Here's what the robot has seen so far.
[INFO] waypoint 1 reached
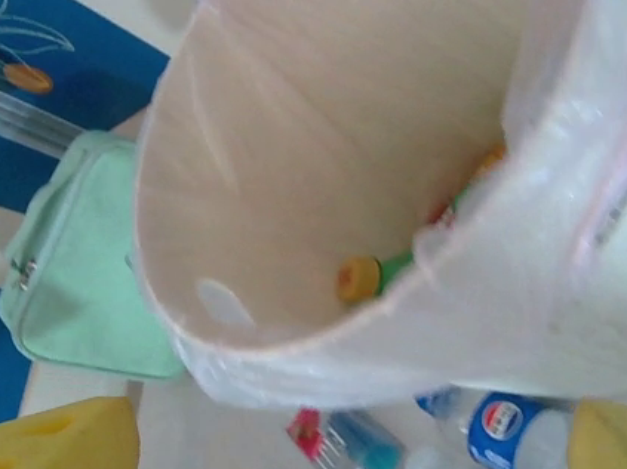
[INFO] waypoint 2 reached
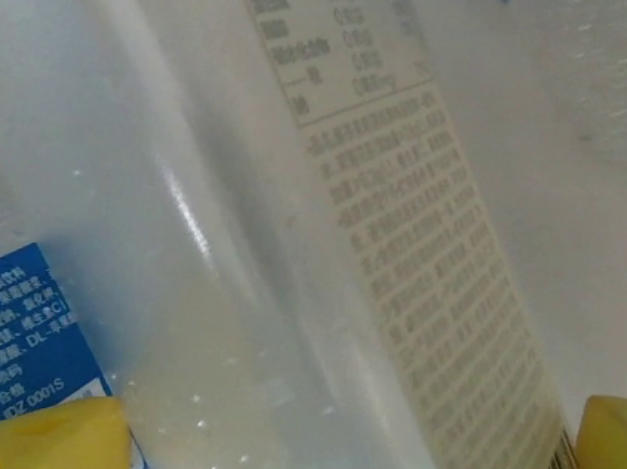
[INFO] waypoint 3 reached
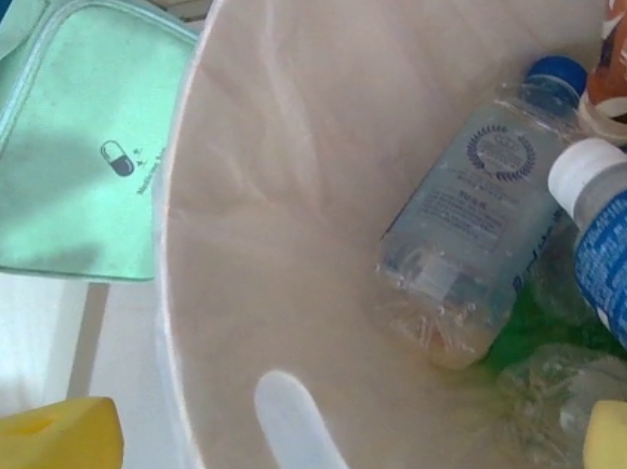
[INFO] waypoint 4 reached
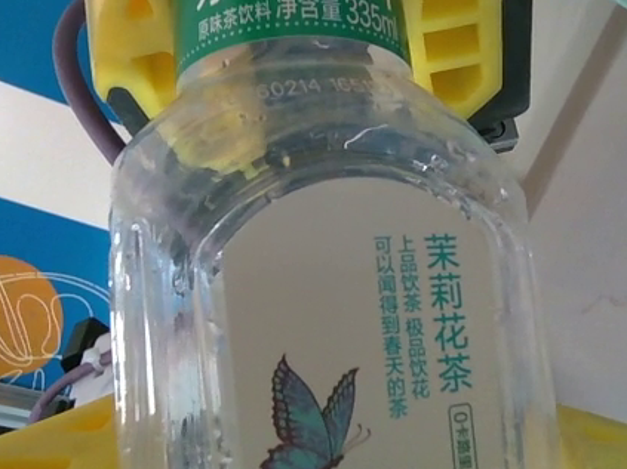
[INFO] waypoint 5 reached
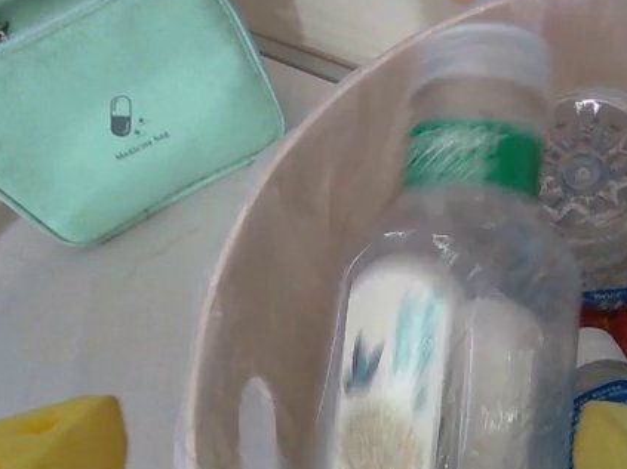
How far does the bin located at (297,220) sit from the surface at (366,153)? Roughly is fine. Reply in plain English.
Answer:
~4 centimetres
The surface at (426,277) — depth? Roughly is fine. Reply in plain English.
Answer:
13 centimetres from the camera.
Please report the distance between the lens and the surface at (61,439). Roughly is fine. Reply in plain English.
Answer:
I'd say 8 centimetres.
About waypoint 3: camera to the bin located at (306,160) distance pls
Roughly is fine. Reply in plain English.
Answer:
23 centimetres.
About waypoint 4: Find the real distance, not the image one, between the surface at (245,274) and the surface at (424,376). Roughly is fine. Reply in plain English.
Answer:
The distance is about 2 centimetres.
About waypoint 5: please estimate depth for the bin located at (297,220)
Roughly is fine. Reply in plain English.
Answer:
Close to 20 centimetres.
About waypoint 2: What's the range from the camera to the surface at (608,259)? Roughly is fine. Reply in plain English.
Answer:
Somewhere near 12 centimetres.
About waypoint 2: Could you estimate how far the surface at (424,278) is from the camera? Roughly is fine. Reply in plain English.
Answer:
Roughly 8 centimetres from the viewpoint.
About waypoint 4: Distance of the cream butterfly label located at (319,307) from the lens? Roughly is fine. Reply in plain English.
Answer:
That's 6 centimetres.
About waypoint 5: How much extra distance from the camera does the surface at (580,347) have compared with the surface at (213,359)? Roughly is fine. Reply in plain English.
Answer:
Around 7 centimetres deeper.
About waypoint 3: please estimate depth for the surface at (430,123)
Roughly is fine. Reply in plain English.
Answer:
Depth: 28 centimetres.
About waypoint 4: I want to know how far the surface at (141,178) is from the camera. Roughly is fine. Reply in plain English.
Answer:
About 7 centimetres from the camera.
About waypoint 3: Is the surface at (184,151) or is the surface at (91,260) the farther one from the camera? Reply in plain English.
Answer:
I'd go with the surface at (91,260).
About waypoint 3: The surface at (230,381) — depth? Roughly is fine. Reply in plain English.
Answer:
19 centimetres.
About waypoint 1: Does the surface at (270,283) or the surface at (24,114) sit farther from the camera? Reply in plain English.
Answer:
Farther: the surface at (24,114)
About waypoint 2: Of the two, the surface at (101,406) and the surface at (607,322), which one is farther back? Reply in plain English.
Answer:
The surface at (607,322), by depth.
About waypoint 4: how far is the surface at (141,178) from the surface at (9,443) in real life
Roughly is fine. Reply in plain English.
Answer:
Around 4 centimetres.
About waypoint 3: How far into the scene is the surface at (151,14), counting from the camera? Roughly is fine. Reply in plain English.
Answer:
Estimated at 47 centimetres.
